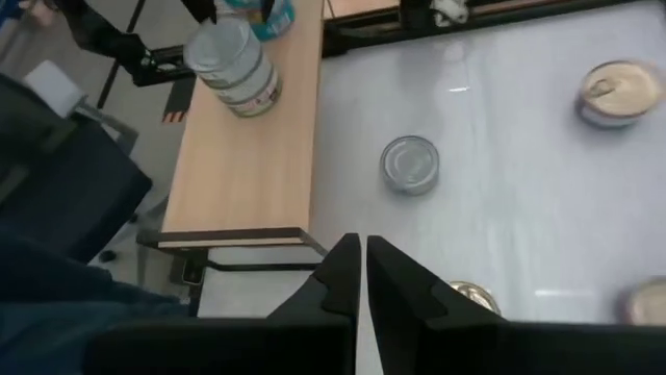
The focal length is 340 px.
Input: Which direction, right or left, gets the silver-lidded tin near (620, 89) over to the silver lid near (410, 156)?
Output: Left
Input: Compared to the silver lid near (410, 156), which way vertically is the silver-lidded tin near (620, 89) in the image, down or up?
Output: Up
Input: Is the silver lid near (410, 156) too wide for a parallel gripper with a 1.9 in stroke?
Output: Yes
